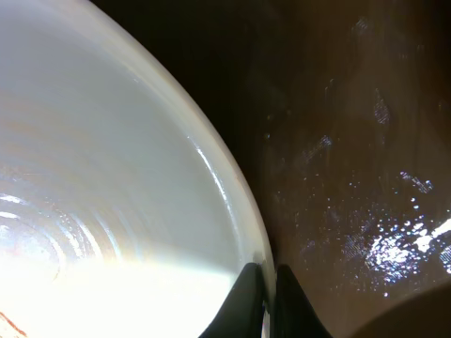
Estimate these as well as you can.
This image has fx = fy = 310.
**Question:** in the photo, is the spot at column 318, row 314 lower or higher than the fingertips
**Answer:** lower

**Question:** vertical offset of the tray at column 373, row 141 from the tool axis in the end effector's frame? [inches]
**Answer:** up: 1.7

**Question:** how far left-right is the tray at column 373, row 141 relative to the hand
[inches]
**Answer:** right: 1.2

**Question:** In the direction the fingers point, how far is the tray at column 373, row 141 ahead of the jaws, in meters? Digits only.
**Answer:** 0.007

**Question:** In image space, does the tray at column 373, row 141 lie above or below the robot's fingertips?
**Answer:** above

